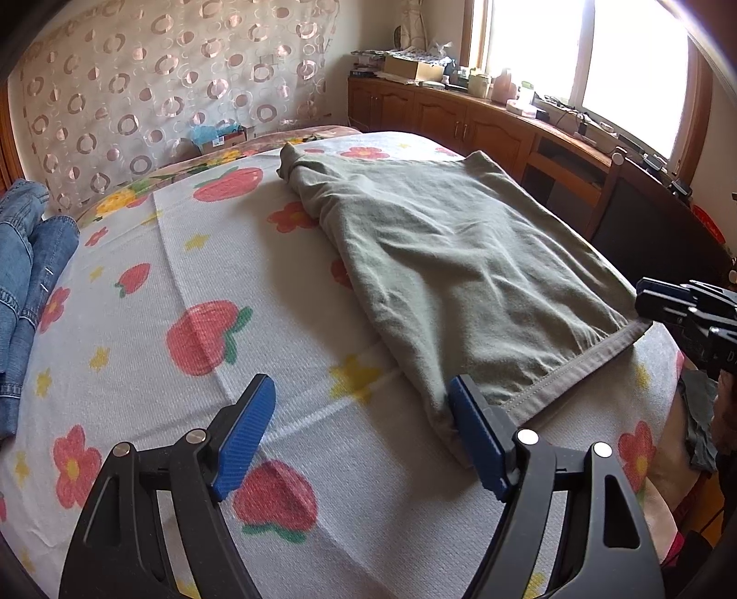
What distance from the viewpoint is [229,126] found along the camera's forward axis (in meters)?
1.352

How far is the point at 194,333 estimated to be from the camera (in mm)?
134

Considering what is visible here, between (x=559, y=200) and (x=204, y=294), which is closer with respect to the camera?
(x=204, y=294)

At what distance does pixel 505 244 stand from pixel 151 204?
337mm

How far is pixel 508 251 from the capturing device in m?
0.171

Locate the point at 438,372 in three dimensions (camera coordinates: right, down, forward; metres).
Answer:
(0.033, 0.026, 0.119)

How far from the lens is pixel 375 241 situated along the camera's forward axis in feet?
0.544

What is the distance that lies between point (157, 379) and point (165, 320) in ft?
0.130

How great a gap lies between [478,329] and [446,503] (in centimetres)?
8.1

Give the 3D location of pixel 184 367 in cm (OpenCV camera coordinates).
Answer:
(-8.9, 2.8, 12.1)

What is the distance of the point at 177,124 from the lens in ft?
3.885

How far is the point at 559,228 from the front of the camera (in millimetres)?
188

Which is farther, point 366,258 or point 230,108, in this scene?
point 230,108

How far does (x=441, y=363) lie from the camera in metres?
0.123

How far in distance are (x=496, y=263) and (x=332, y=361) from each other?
0.359 feet

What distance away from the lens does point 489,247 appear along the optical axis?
0.534 feet

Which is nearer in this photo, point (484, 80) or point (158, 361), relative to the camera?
point (158, 361)

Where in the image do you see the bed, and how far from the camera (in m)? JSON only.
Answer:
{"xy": [138, 323], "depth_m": 0.136}
